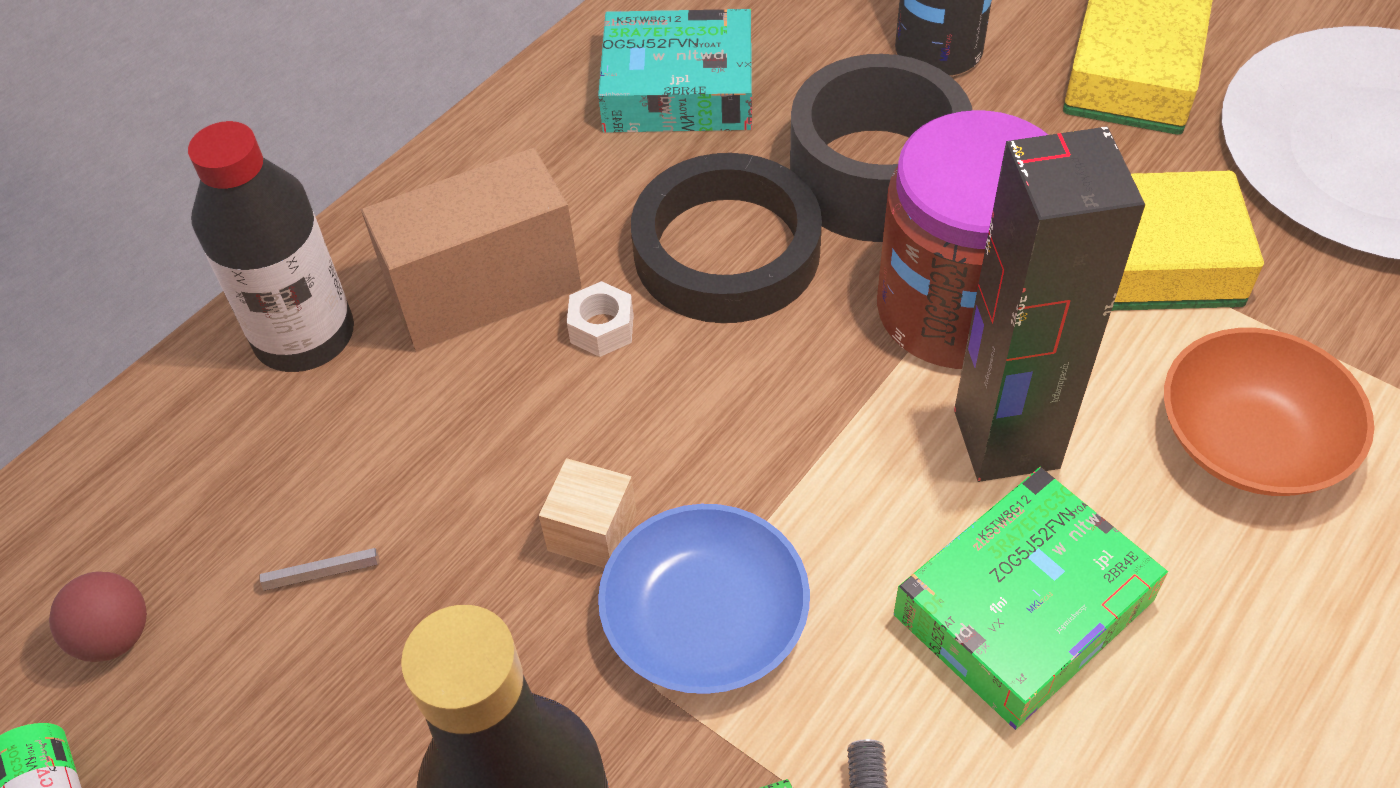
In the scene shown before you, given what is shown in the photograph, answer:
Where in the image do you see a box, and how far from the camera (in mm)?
(1044, 297), 553 mm

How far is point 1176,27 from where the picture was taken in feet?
2.613

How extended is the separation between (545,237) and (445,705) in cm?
37.8

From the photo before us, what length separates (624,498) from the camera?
0.633 metres

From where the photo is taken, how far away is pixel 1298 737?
1.916 ft

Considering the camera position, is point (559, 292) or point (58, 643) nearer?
point (58, 643)

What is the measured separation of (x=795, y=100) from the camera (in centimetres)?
75.4

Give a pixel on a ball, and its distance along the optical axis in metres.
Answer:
[97,616], 0.599 metres

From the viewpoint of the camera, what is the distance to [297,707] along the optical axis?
60.9cm

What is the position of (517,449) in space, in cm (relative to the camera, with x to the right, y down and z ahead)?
(-9.0, 2.7, 68.5)

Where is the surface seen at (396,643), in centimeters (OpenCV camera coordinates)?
(-13.7, 11.3, 62.6)

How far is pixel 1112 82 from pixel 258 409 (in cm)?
49.8

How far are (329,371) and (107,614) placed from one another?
0.172 metres

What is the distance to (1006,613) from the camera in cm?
59.1

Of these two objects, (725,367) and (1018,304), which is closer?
(1018,304)

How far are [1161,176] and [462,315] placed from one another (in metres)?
0.373

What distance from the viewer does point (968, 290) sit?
64.7 centimetres

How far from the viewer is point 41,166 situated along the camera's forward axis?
7.017 feet

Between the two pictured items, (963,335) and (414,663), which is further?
(963,335)
